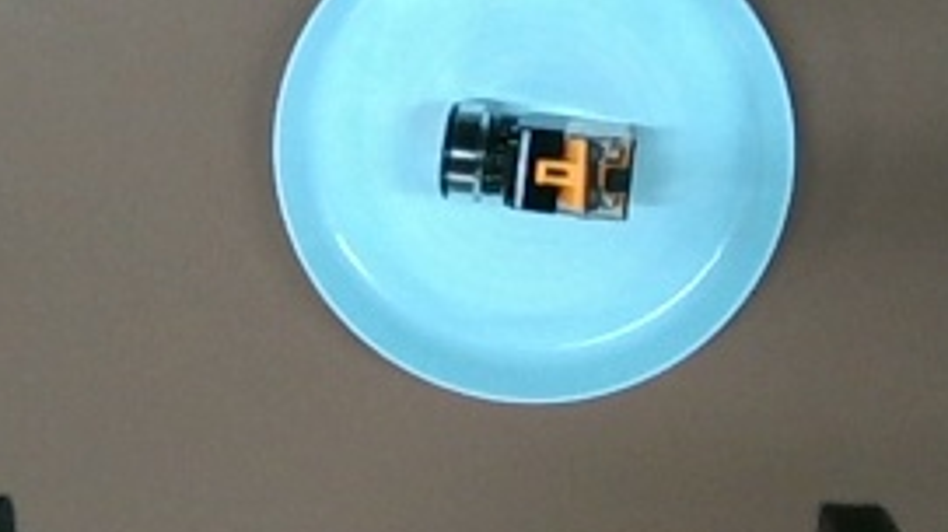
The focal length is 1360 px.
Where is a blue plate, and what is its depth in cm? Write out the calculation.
Pixel: (547, 1)
Endpoints: (274, 148), (792, 148)
Apparent span = 792 - 274 = 518 px
Actual span ≈ 18.6 cm
Distance from the camera = focal length * actual span / apparent span = 1360 * 18.6 / 518 = 48.8 cm
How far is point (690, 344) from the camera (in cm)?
49.4
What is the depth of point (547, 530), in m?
0.527
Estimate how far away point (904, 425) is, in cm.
51.3
